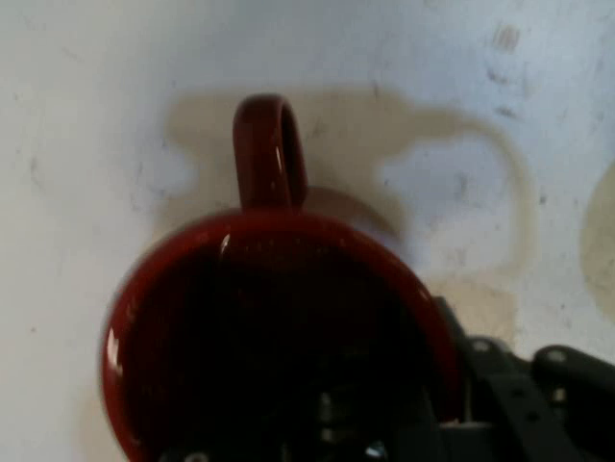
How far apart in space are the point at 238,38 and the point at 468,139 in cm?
9.7

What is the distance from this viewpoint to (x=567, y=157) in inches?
8.78

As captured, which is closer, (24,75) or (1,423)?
(24,75)

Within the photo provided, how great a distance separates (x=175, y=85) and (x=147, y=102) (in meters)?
0.014

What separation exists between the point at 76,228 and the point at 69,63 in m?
0.069

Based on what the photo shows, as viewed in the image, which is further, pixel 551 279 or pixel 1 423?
pixel 1 423

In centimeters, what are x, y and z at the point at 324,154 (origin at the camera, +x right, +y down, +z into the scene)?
(0.7, -3.1, 23.4)

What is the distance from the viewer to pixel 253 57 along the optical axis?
0.748 feet

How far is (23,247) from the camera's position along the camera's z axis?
258 millimetres

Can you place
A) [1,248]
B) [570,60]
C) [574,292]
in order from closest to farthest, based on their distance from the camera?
[570,60], [574,292], [1,248]

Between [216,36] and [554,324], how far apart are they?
178 millimetres

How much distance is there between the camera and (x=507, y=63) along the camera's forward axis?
0.218m

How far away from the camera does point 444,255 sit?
0.238 meters

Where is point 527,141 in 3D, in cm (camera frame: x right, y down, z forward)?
(8.3, -3.4, 22.3)

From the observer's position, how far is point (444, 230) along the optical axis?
0.235 m

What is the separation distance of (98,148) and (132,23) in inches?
2.06

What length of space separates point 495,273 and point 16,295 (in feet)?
0.686

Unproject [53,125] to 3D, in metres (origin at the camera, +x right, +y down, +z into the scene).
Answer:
(-0.105, -0.043, 0.243)

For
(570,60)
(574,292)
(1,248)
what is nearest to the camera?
(570,60)

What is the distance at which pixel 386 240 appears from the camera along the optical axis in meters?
0.239

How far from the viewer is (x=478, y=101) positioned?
0.222 meters

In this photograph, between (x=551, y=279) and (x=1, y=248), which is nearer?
(x=551, y=279)

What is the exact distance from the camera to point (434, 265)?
23.9 cm
